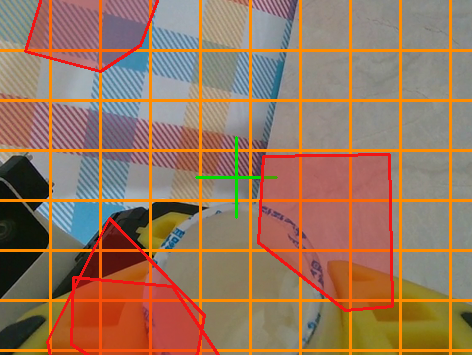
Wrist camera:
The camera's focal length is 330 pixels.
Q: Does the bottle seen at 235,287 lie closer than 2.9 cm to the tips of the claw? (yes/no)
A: Yes.
